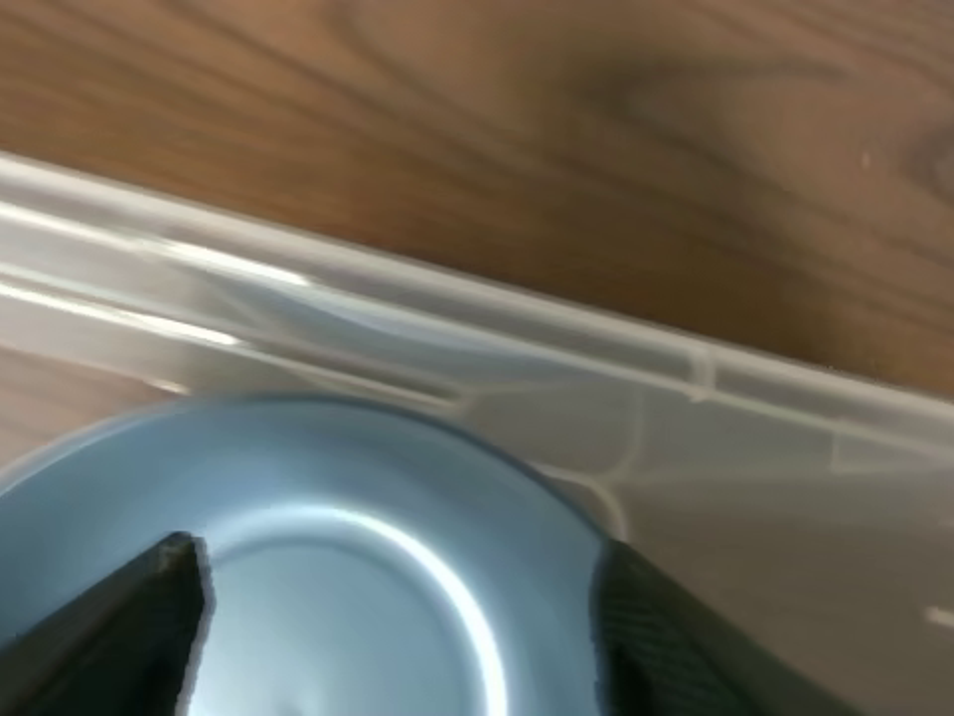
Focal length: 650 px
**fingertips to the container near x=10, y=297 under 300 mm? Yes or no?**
Yes.

